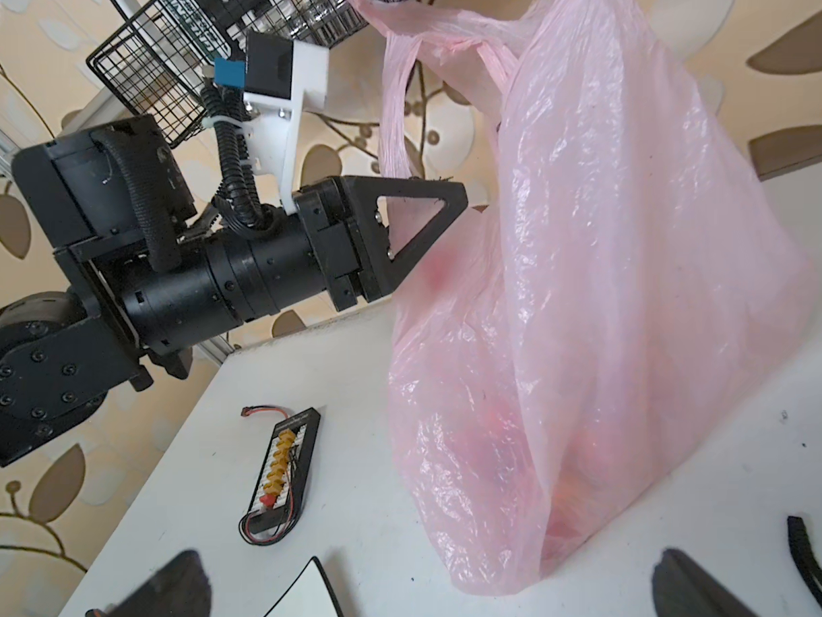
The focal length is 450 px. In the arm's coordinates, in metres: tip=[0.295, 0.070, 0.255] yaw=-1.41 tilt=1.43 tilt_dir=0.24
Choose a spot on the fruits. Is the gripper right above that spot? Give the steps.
Fruits: pixel (565, 483)
Going straight down, the gripper lands: below the image
Gap right in the image ≈ 0.002 m
Gap up in the image ≈ 0.130 m
Image right, in the arm's axes = (cos(yaw), sin(yaw)) = (cos(-1.41), sin(-1.41)) = (0.160, -0.987)
Image up, in the arm's axes = (-sin(yaw), cos(yaw)) = (0.987, 0.160)
Move = gap right × image right + gap up × image up = 0.002 × (0.160, -0.987) + 0.130 × (0.987, 0.160) = (0.129, 0.019) m
New position = tip + move = (0.295, 0.070) + (0.129, 0.019) = (0.424, 0.089) m
Length of the move = √(0.129² + 0.019²) = 0.130 m
Lined up (within 0.02 m)? 0.130 ≥ 0.02, so no
